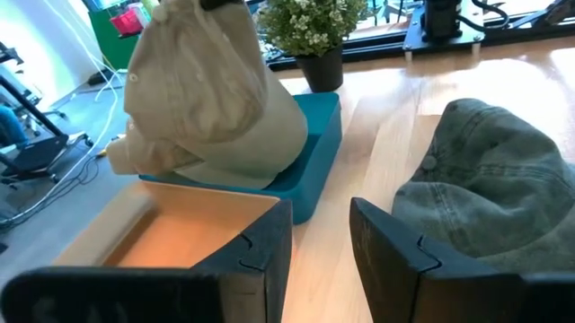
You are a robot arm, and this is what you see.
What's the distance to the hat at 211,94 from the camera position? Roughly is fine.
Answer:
I'd say 28 centimeters.
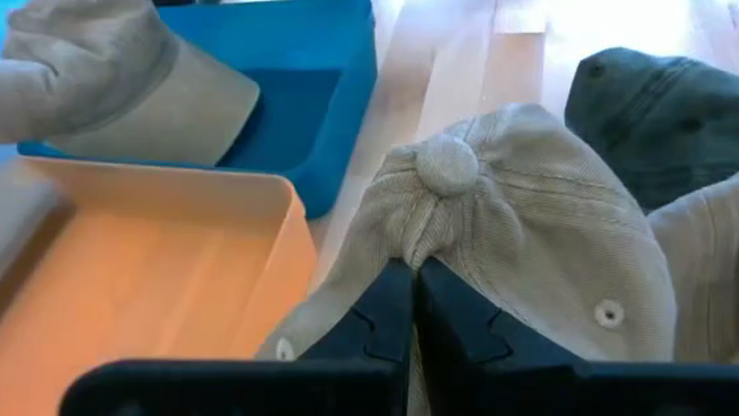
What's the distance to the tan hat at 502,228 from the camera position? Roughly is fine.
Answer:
I'd say 11 centimeters.
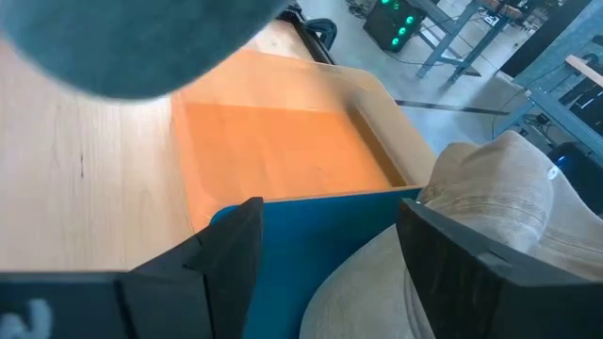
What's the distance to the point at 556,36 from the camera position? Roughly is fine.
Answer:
I'd say 339 centimeters.
